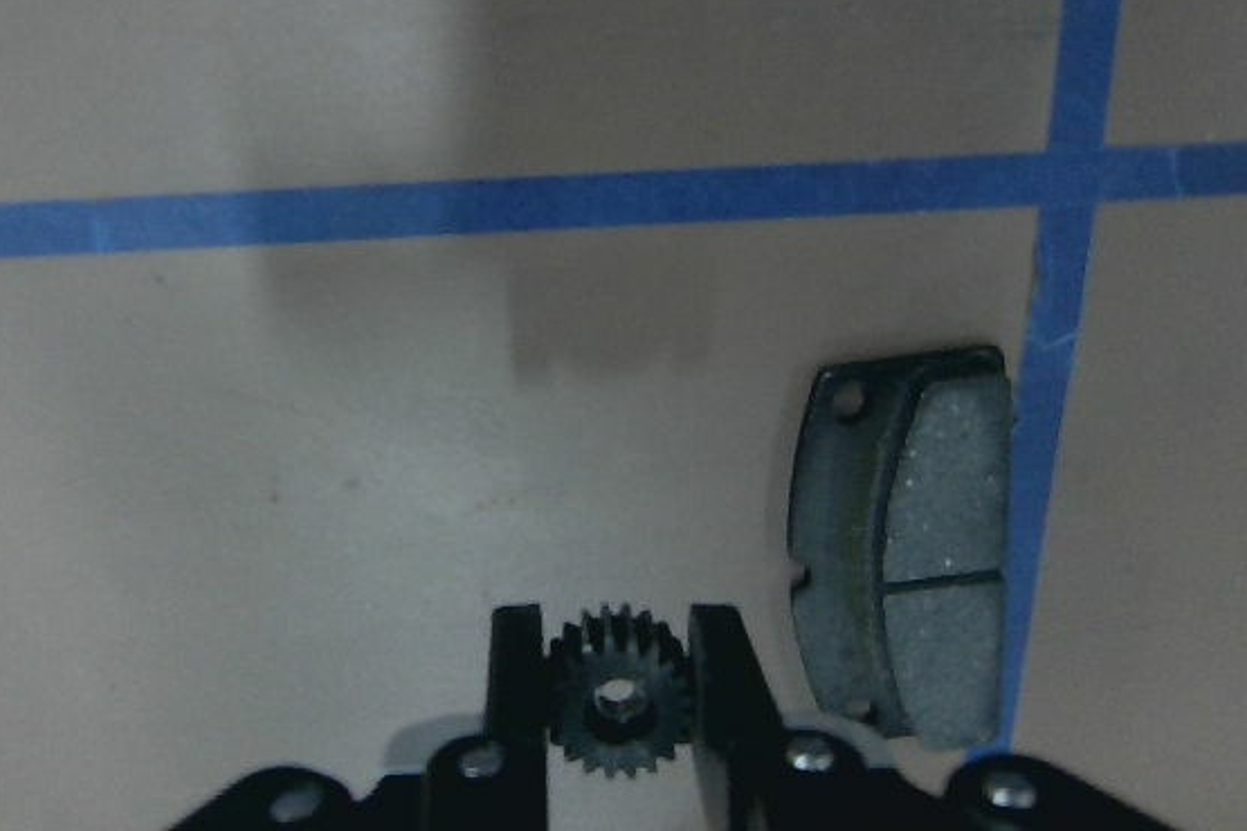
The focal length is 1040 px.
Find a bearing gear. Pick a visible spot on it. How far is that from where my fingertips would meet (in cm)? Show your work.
Where the fingertips would meet: at (614, 669), depth ≈ 16.0 cm
Bearing gear: at (621, 663), depth ≈ 14.0 cm
Forward = object depth − fingertip depth = 14.0 − 16.0 = -2.0 cm
Right of the fingertips ≈ -0.1 cm
Down from the fingertips ≈ -0.8 cm
Straight-line distance = √(forward² + right² + down²) = √((-2.0)² + (-0.1)² + (-0.8)²) = 2.2 cm
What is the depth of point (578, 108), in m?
0.177
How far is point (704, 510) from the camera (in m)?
0.207
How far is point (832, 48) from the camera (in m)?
0.176
